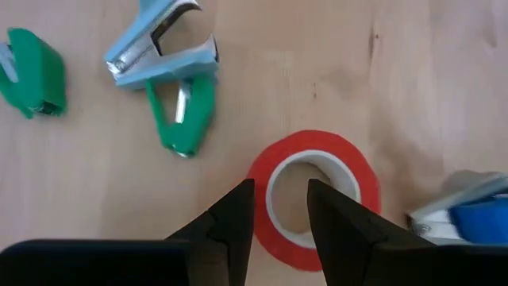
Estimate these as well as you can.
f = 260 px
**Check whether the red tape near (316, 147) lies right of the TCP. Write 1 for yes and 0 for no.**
1

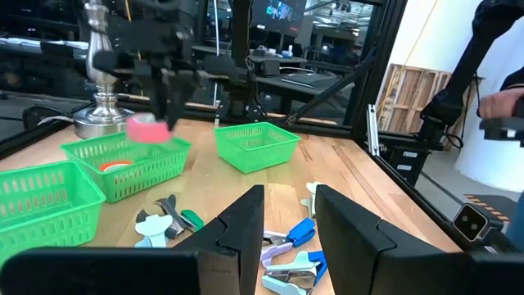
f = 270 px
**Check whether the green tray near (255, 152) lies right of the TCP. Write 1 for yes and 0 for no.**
0

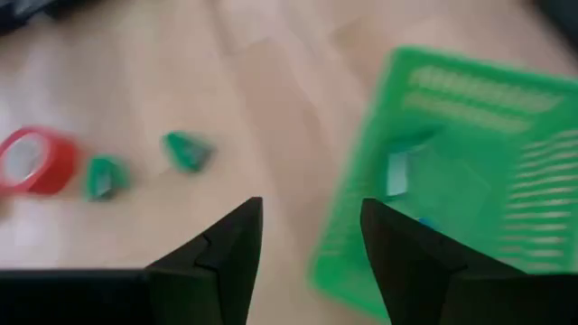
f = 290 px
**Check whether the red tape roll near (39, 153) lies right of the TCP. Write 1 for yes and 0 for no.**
0

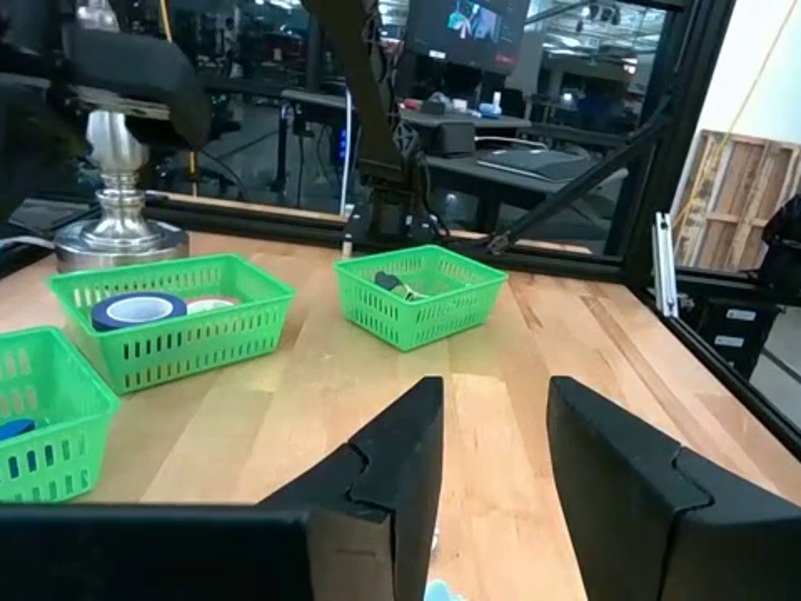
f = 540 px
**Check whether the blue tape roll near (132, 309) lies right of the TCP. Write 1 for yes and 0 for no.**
0

